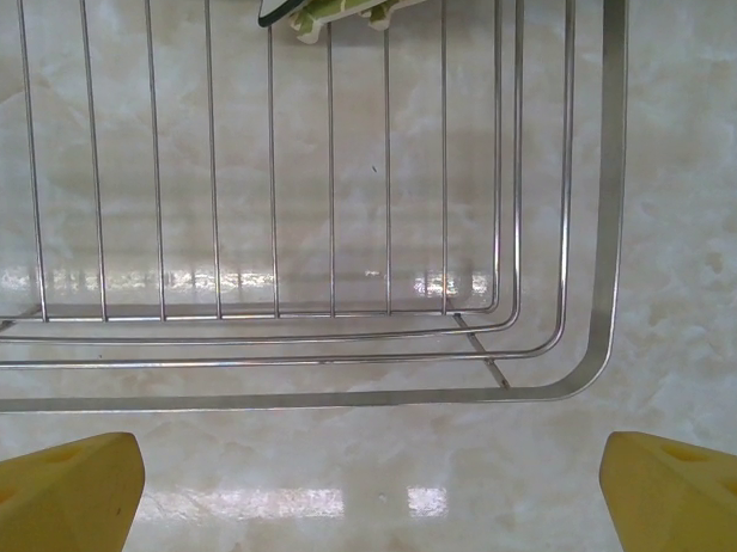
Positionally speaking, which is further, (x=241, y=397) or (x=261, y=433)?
(x=261, y=433)

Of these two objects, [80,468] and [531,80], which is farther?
[531,80]

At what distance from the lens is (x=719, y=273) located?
288mm

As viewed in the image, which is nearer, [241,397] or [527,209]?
[241,397]

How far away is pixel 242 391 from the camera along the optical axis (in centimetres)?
27.6

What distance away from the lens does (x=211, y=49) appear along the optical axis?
0.260 metres

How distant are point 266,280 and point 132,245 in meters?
0.078

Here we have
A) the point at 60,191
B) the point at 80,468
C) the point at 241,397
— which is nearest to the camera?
the point at 80,468

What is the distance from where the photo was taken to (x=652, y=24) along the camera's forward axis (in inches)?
10.74

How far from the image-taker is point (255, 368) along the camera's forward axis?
0.276 metres

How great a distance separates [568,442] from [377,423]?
0.397ft

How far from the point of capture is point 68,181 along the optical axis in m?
0.261

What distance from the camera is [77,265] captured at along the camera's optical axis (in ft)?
0.870

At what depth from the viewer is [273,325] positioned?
27.4 cm

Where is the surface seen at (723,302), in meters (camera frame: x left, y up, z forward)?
(-0.221, -0.017, 0.289)

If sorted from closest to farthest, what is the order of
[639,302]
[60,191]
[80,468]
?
1. [80,468]
2. [60,191]
3. [639,302]

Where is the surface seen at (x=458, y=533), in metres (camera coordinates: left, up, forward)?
(-0.057, -0.161, 0.291)

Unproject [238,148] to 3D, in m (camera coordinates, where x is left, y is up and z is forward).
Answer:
(0.073, 0.072, 0.265)

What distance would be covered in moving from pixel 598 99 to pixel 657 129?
0.041m

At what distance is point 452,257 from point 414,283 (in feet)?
0.090

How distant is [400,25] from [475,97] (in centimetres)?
5.8

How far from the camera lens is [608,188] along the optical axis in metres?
0.172

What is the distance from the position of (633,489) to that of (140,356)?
0.260 metres
